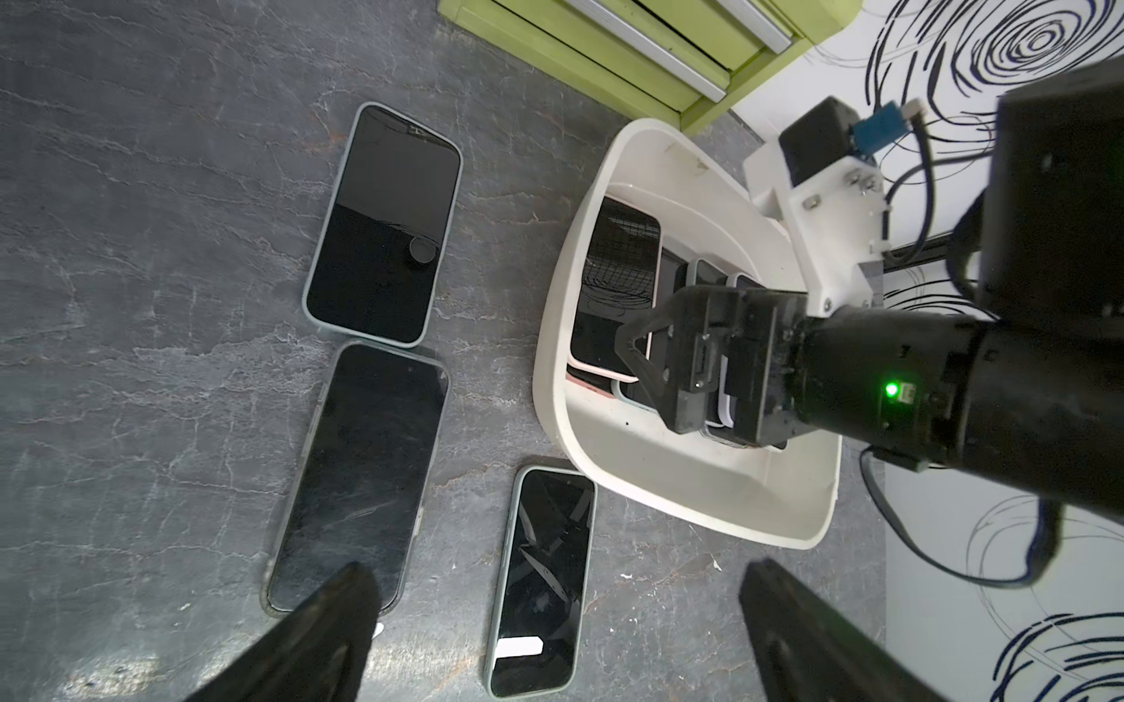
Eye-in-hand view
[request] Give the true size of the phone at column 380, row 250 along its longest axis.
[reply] 0.153 meters
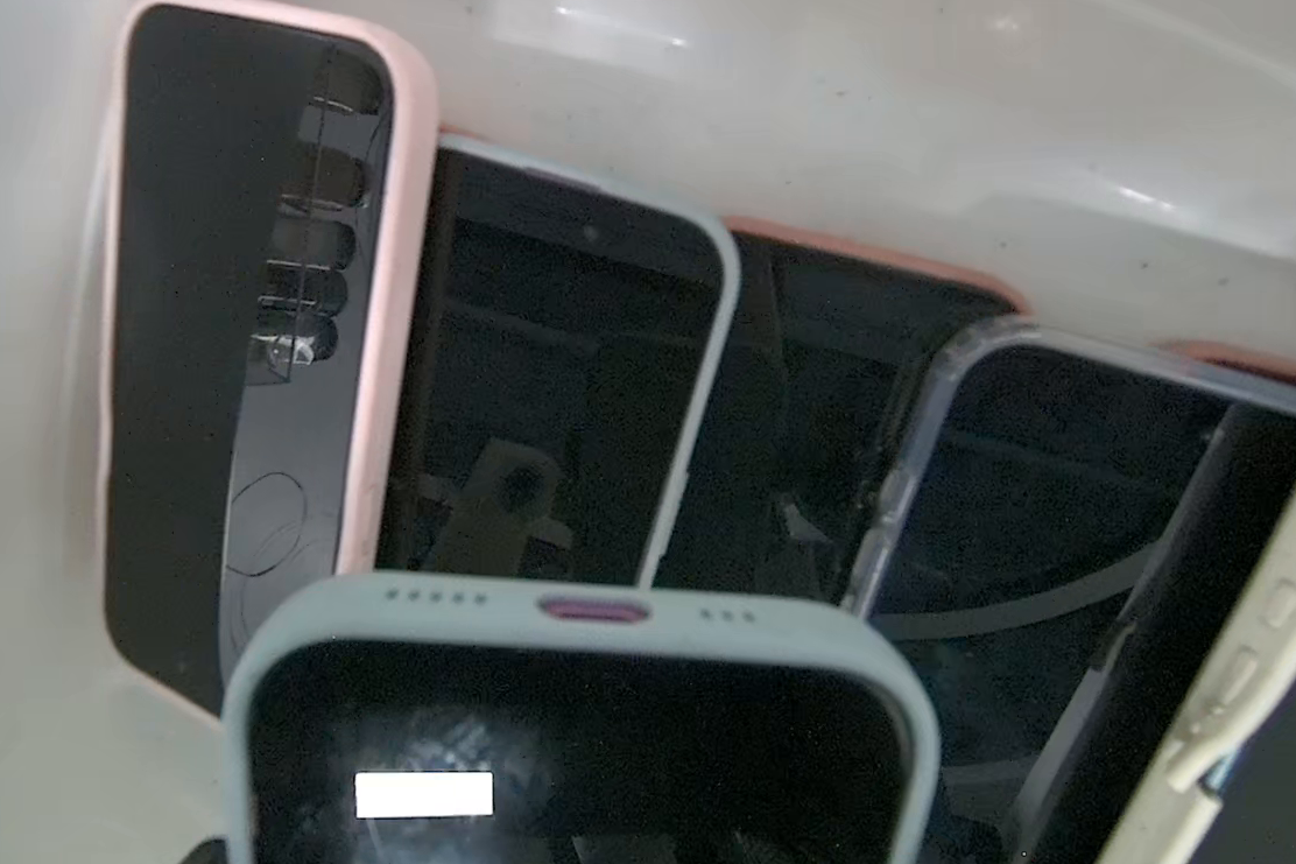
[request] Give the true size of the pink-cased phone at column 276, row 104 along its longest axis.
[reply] 0.147 meters
